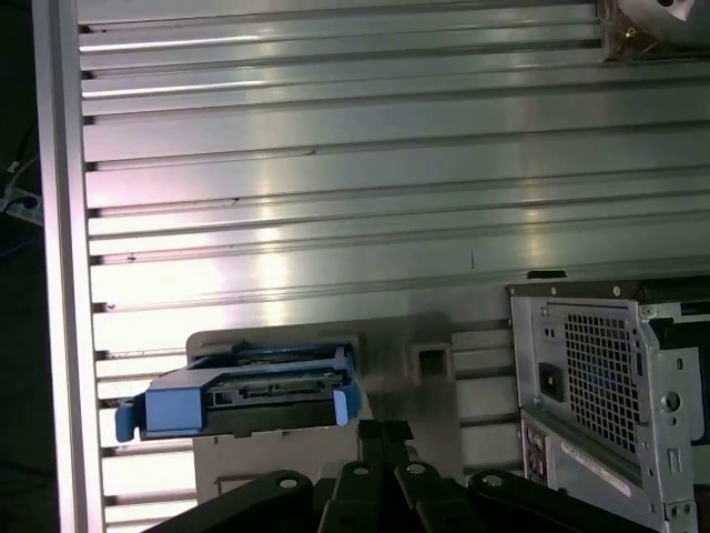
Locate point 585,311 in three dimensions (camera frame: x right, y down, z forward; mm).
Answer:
(148, 25, 279)

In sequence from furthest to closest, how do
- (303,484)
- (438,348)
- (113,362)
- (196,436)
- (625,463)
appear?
(113,362), (438,348), (625,463), (196,436), (303,484)

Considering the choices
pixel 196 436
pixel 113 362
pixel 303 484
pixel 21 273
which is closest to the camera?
pixel 303 484

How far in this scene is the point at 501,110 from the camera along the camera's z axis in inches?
15.01

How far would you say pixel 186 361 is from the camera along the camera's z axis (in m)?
0.360

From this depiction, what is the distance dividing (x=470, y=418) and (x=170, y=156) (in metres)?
0.339

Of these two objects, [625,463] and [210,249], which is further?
[210,249]

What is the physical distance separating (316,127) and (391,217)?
100 mm

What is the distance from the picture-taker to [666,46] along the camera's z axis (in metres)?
0.377

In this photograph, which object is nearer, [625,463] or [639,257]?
[625,463]

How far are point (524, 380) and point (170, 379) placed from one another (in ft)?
0.888

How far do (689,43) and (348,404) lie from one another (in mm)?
425

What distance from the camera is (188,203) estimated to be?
373 mm

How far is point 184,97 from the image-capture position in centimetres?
37.7

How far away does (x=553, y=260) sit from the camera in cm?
37.7

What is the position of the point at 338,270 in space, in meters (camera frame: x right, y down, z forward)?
(-0.011, -0.001, 0.373)

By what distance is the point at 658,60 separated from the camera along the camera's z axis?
15.19 inches

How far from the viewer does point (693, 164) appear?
384 mm

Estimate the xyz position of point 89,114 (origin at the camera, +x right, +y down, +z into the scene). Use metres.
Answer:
(-0.225, -0.134, 0.373)

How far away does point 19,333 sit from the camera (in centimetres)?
119.2

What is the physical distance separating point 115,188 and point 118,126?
5.4 cm

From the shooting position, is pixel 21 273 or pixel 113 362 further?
pixel 21 273

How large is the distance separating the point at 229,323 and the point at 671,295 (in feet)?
0.995
